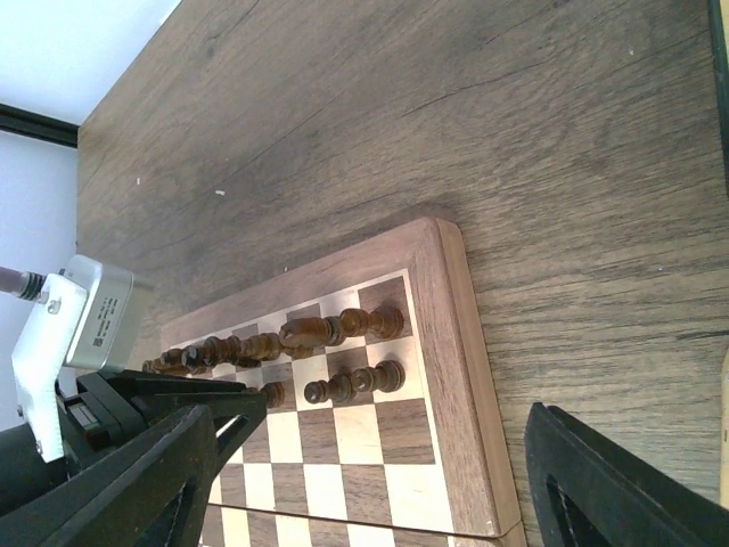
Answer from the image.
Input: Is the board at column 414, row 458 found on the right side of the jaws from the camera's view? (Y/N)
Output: Y
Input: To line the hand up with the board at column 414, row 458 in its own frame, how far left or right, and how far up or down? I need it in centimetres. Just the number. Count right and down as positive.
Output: 2.2, 9.6
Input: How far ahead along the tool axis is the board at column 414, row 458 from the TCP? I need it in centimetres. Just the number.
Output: 8.1
